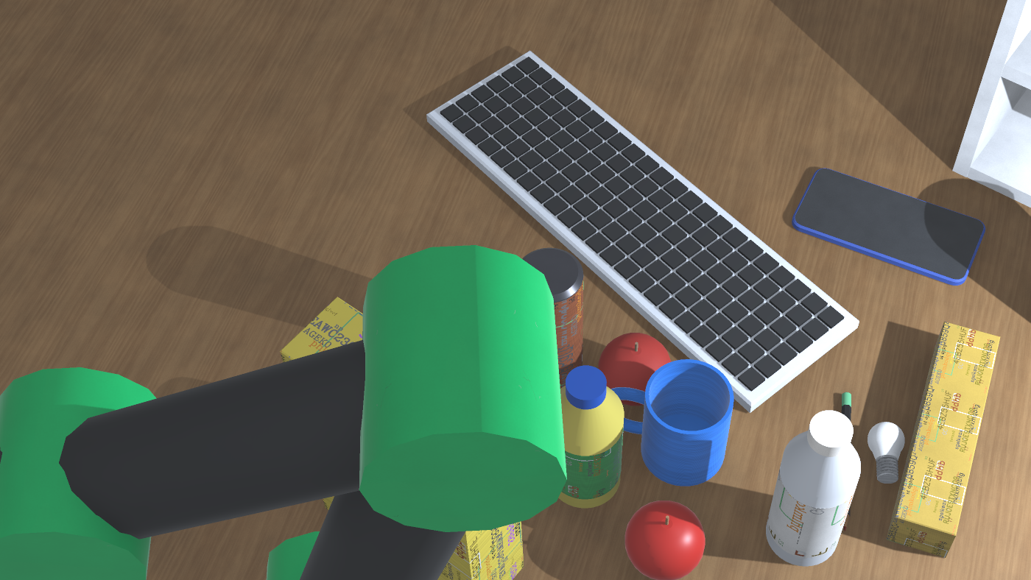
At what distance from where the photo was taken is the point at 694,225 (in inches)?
51.07

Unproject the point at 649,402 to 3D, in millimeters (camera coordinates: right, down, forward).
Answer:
(103, 87, 1114)

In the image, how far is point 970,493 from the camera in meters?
1.15

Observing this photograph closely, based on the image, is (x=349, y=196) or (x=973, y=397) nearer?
(x=973, y=397)

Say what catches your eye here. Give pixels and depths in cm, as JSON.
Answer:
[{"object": "bottle", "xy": [814, 491], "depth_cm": 102.8}, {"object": "mug", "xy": [684, 408], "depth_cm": 119.1}]

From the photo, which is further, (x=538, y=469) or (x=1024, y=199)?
(x=1024, y=199)

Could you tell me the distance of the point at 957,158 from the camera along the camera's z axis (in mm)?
1333

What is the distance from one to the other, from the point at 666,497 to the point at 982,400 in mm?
263

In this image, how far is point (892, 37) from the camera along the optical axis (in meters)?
1.45

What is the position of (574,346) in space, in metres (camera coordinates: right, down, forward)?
(0.048, 0.046, 1.177)

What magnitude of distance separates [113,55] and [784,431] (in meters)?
0.77

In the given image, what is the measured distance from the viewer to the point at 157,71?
57.34 inches

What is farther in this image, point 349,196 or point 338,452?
point 349,196

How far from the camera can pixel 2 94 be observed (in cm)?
144.4

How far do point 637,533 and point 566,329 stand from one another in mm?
171

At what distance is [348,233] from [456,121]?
0.15m

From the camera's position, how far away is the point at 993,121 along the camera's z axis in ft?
4.32

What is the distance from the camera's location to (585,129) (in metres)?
1.37
